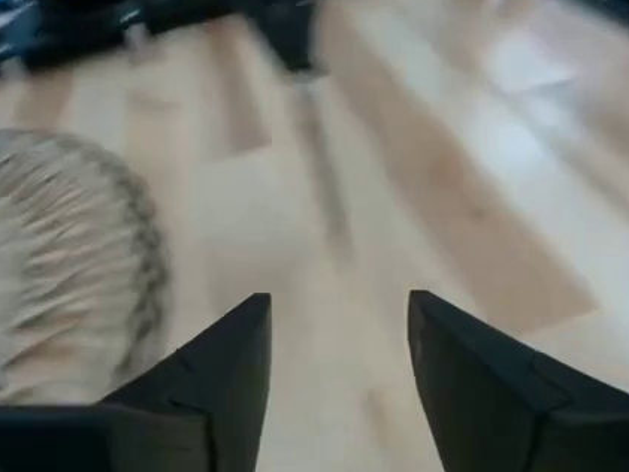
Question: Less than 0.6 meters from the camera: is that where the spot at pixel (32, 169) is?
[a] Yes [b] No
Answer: a

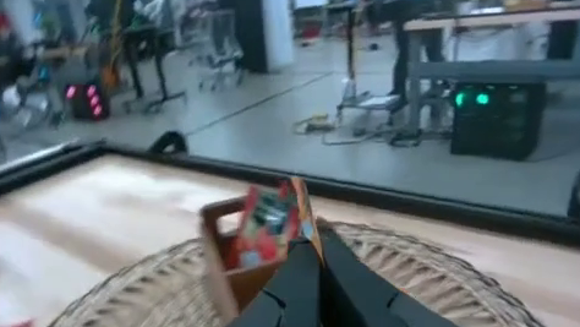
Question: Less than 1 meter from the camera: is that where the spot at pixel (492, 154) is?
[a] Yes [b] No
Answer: b

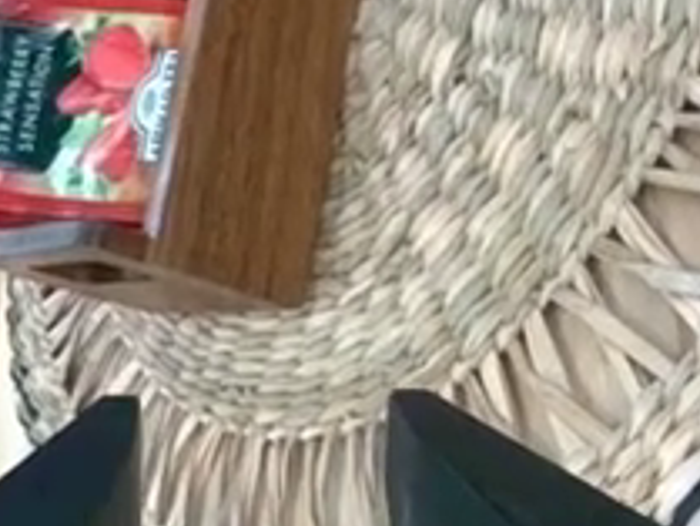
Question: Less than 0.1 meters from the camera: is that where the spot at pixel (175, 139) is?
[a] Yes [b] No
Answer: b

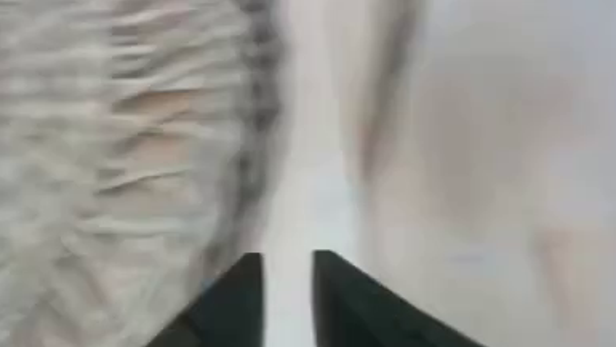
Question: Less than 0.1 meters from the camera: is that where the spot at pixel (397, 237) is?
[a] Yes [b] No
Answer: b

